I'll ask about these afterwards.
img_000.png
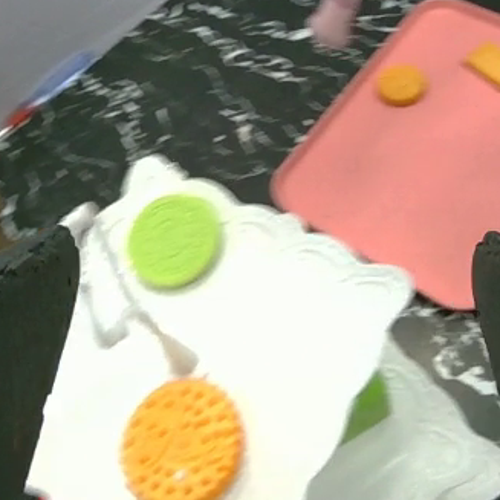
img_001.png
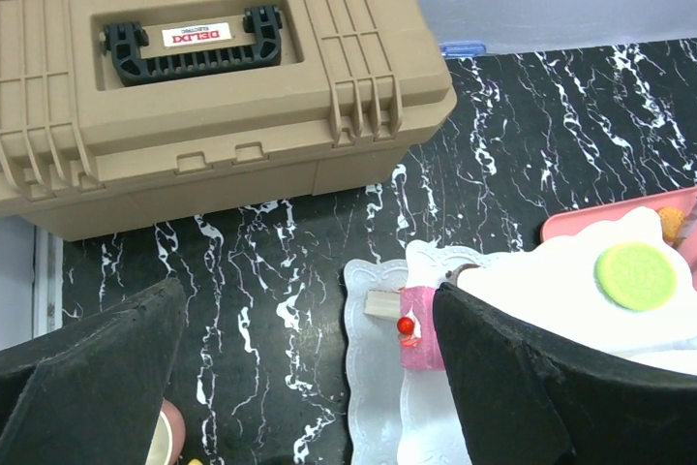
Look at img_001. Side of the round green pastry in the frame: right.
